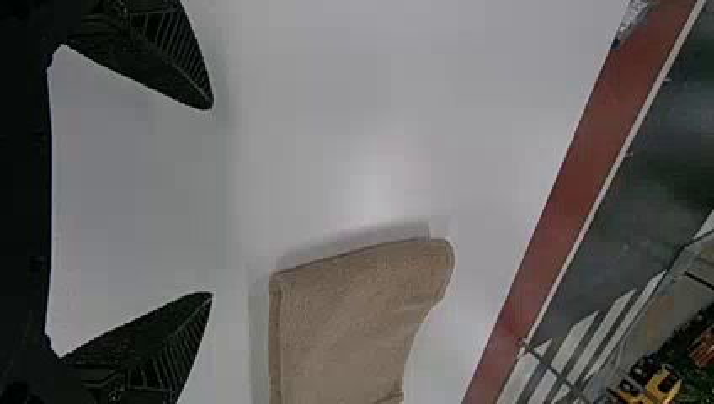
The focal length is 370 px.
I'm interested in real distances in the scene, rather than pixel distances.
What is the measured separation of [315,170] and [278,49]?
0.284 feet

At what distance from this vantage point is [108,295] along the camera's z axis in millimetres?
228

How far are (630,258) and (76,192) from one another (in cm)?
467.5

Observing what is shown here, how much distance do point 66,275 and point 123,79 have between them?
0.393 ft

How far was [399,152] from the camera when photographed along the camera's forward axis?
298mm

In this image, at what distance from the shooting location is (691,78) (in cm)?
249.0

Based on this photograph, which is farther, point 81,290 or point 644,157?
point 644,157

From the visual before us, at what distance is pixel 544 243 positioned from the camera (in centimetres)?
249.3

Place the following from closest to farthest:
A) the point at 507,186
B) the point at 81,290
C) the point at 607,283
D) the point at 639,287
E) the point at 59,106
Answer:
1. the point at 59,106
2. the point at 81,290
3. the point at 507,186
4. the point at 607,283
5. the point at 639,287

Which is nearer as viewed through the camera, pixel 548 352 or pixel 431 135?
pixel 431 135

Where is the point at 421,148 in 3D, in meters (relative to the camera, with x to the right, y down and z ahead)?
(0.055, -0.044, 0.309)

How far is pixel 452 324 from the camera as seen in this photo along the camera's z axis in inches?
19.56

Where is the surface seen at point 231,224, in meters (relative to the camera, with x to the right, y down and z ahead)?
(-0.086, 0.017, 0.250)

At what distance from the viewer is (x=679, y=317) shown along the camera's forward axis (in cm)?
675.9

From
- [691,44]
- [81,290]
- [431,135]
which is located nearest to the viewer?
[81,290]

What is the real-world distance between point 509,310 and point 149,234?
114.71 inches

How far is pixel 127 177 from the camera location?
202 millimetres

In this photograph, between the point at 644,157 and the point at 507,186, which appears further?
the point at 644,157

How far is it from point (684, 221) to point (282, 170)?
5.54m

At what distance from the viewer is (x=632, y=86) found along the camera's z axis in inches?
84.12

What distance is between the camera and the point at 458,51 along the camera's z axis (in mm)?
279

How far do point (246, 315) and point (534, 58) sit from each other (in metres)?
0.34

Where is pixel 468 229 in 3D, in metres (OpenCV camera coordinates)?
(0.124, 0.033, 0.405)
